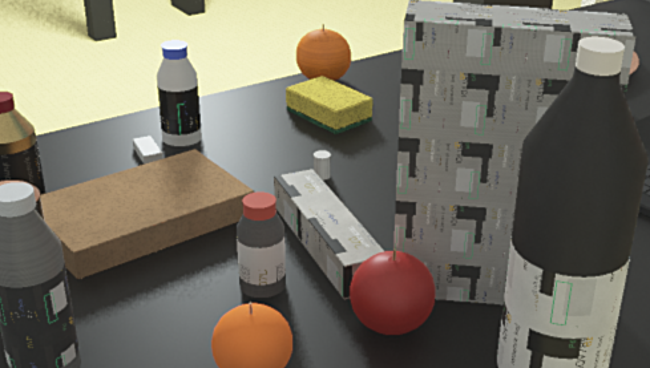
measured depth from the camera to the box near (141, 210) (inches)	38
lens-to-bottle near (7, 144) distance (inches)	38
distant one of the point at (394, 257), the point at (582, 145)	point at (394, 257)
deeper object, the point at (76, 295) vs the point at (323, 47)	point at (323, 47)
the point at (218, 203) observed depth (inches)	38
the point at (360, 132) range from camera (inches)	47
